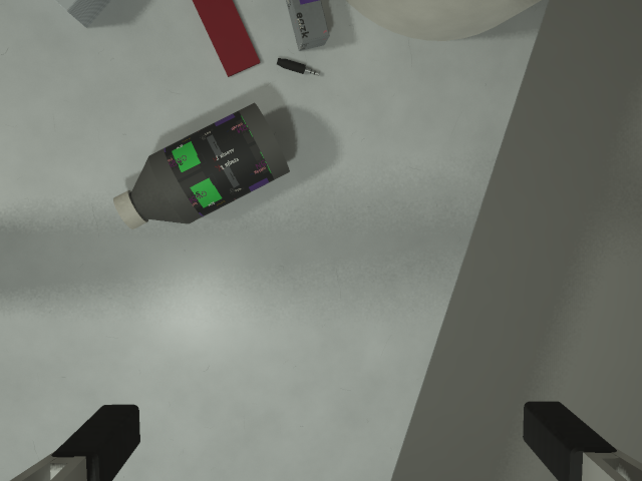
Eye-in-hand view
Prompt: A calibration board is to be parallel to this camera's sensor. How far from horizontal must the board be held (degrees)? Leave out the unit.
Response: 11

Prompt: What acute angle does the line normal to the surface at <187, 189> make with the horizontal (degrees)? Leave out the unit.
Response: 77

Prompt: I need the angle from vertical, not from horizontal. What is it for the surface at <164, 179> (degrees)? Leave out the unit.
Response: 76

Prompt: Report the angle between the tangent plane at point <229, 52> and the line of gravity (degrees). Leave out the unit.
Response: 90

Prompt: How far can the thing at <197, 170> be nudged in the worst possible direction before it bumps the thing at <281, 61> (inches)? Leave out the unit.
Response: 1.8

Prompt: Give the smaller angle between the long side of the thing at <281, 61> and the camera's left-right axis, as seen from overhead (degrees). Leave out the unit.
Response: 15

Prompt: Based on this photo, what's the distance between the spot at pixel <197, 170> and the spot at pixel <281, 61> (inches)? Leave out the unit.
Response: 5.1

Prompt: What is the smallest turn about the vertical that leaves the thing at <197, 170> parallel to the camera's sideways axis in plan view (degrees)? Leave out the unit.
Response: 27

